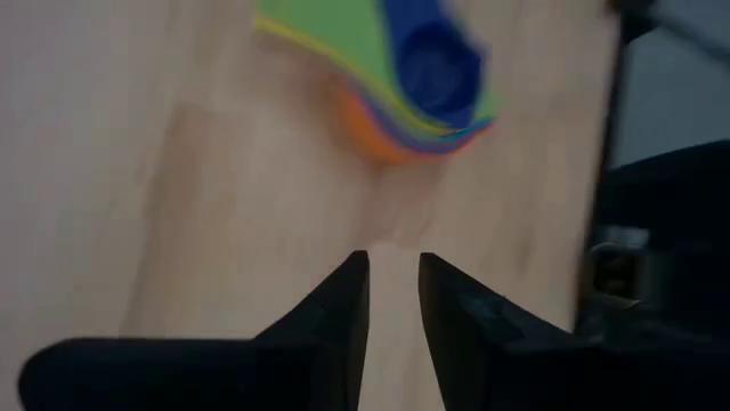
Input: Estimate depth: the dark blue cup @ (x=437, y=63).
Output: About 8.2 inches.
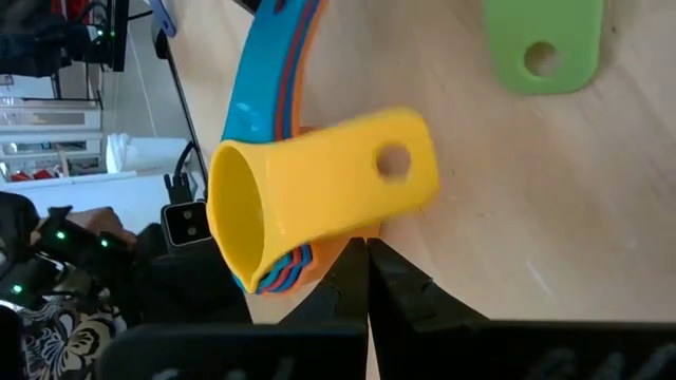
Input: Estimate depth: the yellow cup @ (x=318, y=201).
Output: About 4.5 inches.
